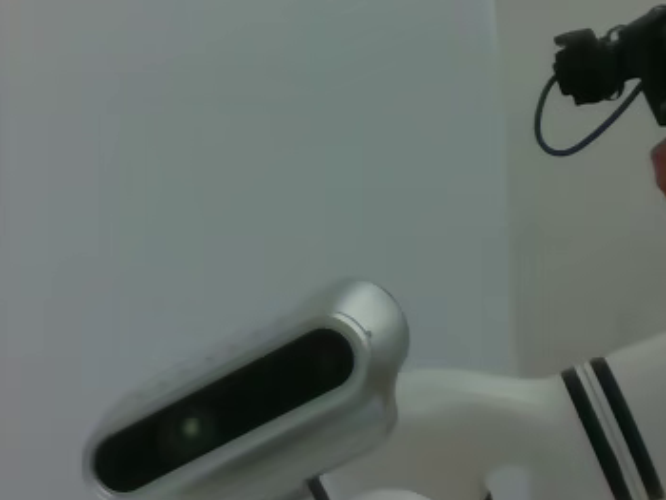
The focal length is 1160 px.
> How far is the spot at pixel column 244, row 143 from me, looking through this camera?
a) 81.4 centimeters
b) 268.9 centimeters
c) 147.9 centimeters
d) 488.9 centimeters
a
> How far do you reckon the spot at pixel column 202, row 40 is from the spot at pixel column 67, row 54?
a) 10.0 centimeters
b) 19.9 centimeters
a
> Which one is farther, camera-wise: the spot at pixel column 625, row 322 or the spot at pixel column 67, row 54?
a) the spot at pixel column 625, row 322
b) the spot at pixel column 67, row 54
a
